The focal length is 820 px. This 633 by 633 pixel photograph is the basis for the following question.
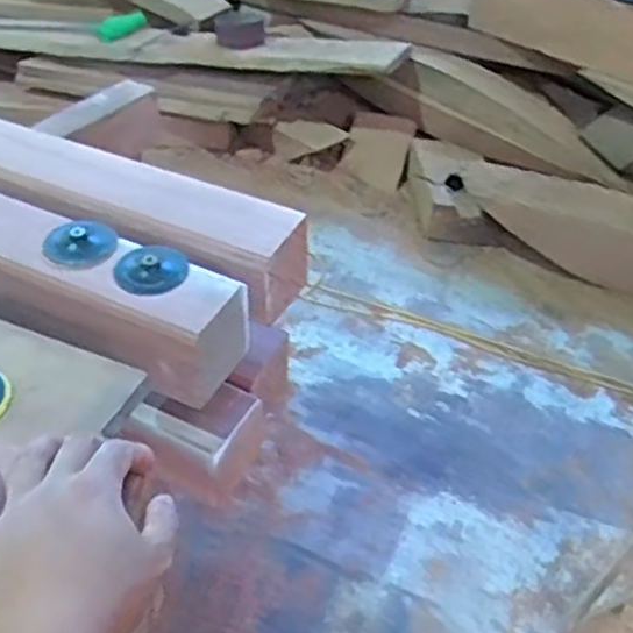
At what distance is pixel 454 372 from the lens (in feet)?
8.067

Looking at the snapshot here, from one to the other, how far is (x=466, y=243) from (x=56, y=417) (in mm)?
1901

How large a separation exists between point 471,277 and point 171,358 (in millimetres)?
1605

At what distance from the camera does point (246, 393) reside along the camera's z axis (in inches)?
63.66

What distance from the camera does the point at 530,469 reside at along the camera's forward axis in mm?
2156

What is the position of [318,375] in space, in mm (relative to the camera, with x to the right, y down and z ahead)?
(4, 169, 2400)

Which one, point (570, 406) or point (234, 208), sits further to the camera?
point (570, 406)

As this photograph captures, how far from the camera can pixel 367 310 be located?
103.57 inches

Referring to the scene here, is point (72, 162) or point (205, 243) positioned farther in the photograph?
point (72, 162)

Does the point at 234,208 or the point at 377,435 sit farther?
the point at 377,435

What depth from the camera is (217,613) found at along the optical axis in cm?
178.0

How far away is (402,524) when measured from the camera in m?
1.997

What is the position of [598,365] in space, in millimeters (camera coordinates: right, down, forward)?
(823, 141, 2442)

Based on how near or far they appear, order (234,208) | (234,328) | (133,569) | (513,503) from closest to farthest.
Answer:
(133,569) < (234,328) < (234,208) < (513,503)

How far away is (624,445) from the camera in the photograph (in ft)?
7.278

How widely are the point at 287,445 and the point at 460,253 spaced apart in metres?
1.085

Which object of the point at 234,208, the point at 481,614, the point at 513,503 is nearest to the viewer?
the point at 234,208

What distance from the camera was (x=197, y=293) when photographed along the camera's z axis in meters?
1.442

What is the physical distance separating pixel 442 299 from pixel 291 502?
0.992 meters

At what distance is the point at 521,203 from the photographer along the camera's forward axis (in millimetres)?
2659

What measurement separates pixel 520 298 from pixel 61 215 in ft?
5.544

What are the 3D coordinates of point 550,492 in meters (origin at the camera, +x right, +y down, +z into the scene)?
(0.582, 0.436, 2.097)

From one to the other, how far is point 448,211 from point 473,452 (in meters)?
1.002
